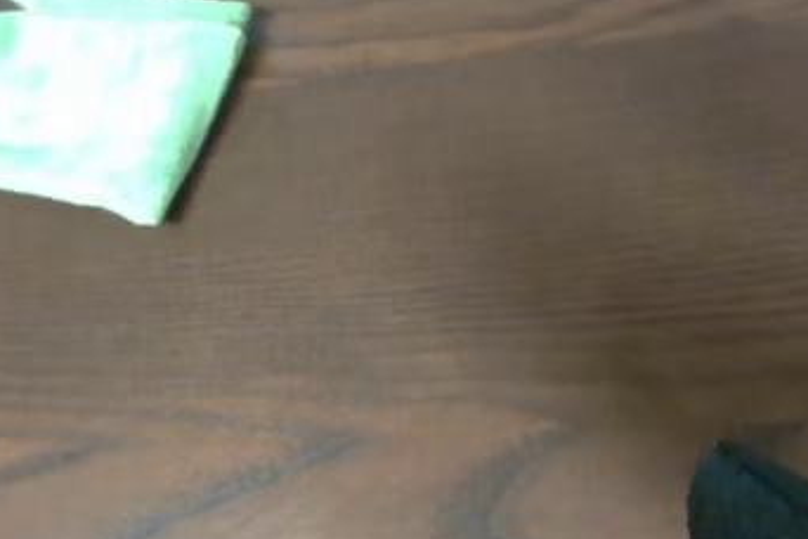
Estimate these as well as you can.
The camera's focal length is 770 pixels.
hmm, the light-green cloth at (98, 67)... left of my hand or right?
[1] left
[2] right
1
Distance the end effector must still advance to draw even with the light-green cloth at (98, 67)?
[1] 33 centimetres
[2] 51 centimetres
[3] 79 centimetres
1
